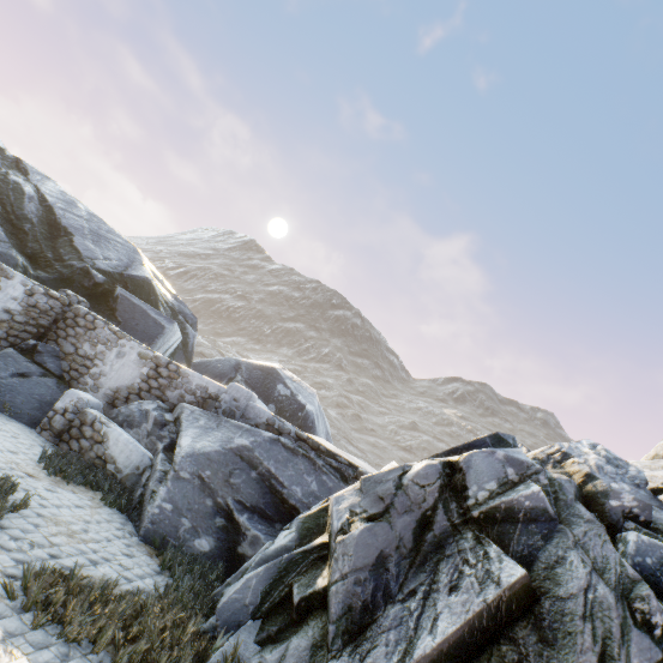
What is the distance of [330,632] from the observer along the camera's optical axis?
4.38 meters

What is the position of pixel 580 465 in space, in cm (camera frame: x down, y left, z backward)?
(203, -379, -575)

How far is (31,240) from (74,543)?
12.9 meters

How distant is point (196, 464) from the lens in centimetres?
802

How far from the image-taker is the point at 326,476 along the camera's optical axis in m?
8.80

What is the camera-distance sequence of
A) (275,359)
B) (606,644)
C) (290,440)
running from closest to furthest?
(606,644) → (290,440) → (275,359)

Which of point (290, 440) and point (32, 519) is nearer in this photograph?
point (32, 519)

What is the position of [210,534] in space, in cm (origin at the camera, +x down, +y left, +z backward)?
(383, 227, -755)

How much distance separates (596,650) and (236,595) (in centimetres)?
422

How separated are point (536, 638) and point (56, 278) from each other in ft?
52.6

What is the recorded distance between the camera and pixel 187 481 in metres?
7.82

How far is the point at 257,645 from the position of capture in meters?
4.91

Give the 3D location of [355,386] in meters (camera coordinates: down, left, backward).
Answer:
(10.90, -4.97, -76.37)

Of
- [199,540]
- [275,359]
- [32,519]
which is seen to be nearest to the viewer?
[32,519]

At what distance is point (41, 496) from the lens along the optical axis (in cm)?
674

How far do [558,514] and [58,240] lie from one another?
17.9 m

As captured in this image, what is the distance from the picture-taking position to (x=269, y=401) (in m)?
19.7

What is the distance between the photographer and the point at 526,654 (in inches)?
147

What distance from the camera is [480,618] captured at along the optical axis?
3.90m

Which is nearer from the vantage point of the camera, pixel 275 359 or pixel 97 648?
pixel 97 648

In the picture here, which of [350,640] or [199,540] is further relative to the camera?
[199,540]

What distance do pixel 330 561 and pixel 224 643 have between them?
1.53 meters

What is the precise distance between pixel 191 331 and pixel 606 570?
18.6 metres
